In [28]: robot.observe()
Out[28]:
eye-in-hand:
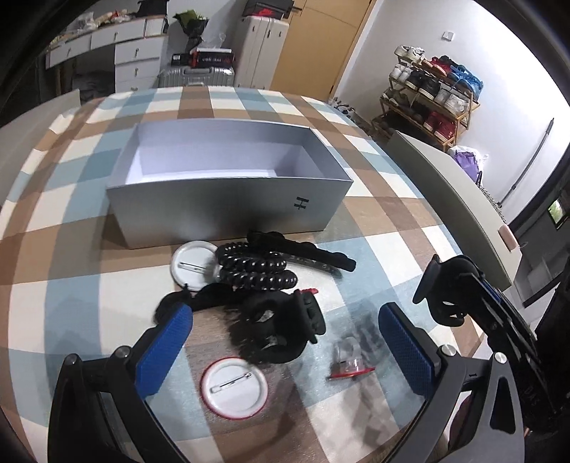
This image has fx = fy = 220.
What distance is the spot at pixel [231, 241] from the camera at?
0.180 metres.
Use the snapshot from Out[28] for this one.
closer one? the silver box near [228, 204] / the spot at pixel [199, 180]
The spot at pixel [199, 180].
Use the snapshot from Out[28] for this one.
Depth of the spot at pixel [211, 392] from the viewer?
0.107 metres.
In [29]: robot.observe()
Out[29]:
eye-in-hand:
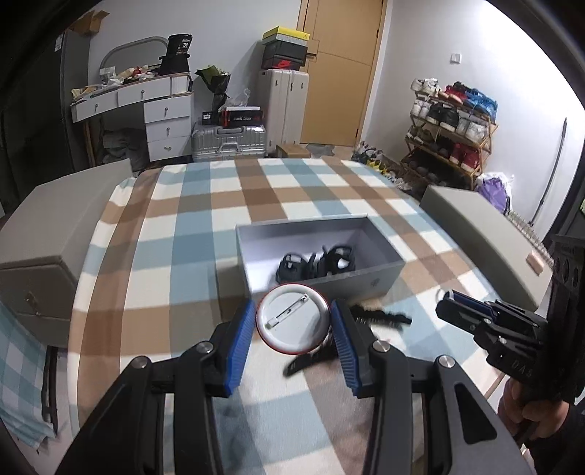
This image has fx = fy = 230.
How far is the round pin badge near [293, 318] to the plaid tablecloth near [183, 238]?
0.263 metres.
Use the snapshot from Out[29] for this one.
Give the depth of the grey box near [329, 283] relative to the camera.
0.214 metres.
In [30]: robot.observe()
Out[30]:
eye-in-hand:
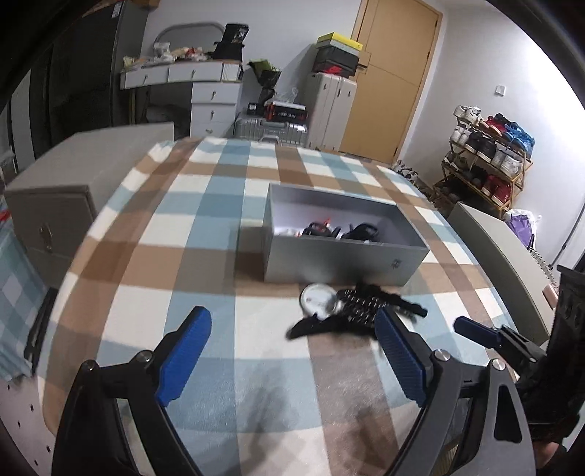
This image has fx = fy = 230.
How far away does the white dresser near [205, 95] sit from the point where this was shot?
1.214 metres.
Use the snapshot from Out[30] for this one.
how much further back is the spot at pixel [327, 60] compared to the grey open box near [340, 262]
0.980 metres.
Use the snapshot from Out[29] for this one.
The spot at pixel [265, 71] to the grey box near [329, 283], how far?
1.747 metres.
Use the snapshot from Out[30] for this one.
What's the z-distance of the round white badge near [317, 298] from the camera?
0.223 metres.
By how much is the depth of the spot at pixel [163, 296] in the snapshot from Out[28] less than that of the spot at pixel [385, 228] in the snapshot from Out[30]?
0.176 metres.
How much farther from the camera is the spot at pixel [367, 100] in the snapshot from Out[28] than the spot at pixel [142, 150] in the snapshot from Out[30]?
1.363 metres.
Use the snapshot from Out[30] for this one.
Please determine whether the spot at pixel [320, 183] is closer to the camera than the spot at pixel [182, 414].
No.
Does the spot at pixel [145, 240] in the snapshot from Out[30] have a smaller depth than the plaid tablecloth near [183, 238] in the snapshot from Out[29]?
Yes.
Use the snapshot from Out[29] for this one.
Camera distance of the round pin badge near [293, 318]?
0.121 metres.
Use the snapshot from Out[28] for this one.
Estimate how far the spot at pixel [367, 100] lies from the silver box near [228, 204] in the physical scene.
2.260 metres.
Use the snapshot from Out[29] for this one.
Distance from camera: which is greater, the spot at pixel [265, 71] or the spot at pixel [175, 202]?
The spot at pixel [265, 71].
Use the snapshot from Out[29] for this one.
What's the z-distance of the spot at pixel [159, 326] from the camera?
0.207 metres.
